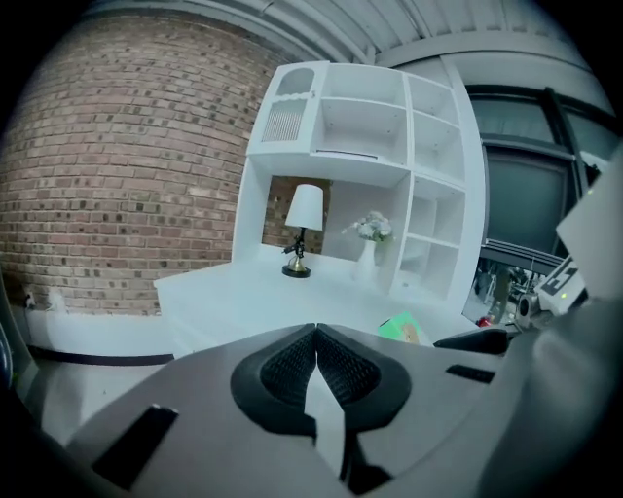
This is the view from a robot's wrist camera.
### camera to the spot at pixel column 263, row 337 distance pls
82 mm

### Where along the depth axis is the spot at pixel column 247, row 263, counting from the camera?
678 mm

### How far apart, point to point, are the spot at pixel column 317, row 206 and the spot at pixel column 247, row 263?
424 mm

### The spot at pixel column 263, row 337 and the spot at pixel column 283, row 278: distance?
501 mm

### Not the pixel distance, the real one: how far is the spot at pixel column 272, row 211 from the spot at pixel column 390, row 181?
741 mm

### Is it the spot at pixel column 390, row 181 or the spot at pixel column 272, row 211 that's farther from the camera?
the spot at pixel column 272, row 211

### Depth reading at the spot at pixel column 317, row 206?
577 mm

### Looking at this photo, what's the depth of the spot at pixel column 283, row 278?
571 mm

